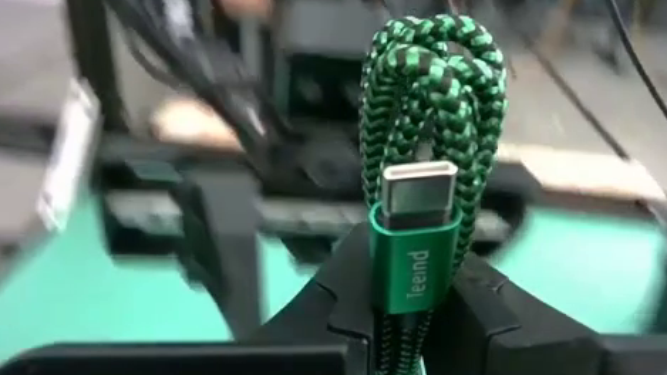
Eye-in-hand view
Input: Tell me the distance between the point at (408, 307) and the green plug at (414, 193). [centimeters] Spell it out.
Output: Two centimetres.
Input: How far is the point at (9, 299) from the point at (242, 262), in centimeters? Spell it out.
Output: Thirty-six centimetres.
Input: How far back from the lens is the green plug at (414, 193), in centimeters? Spell it out.
Output: Seven centimetres.
Input: What depth would a depth sensor at the camera report for the point at (482, 300), in centimeters? Spell it out.
Output: Seven centimetres.
